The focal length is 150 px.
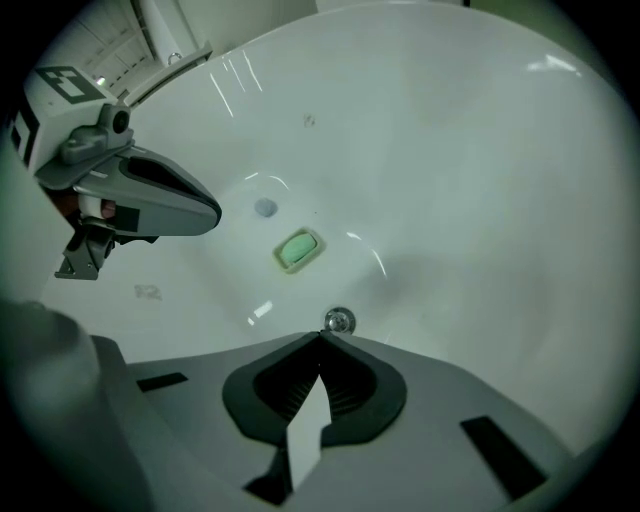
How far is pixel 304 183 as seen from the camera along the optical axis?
438mm

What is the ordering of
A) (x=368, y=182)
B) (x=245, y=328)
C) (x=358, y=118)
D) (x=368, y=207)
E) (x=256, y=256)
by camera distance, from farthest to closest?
1. (x=256, y=256)
2. (x=245, y=328)
3. (x=368, y=207)
4. (x=368, y=182)
5. (x=358, y=118)

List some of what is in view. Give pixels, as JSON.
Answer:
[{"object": "white bathtub", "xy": [480, 181]}]

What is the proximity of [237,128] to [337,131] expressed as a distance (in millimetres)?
430

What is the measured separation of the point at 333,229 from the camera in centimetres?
43.0

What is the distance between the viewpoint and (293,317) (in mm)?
378

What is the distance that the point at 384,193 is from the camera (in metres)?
0.27

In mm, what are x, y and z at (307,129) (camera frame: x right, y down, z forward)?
(-29, -290, 284)

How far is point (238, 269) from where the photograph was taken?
0.45 metres

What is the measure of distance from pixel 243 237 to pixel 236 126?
0.41 m

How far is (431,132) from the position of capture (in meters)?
0.14

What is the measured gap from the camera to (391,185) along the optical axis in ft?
0.81

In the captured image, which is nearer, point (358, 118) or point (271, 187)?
point (358, 118)

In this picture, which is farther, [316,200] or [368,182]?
[316,200]

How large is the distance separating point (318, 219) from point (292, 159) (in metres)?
0.20

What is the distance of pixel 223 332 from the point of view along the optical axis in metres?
0.38

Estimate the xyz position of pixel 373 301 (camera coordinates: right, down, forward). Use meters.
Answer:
(0.131, 0.110, 0.356)

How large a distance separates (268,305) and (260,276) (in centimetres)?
8.9
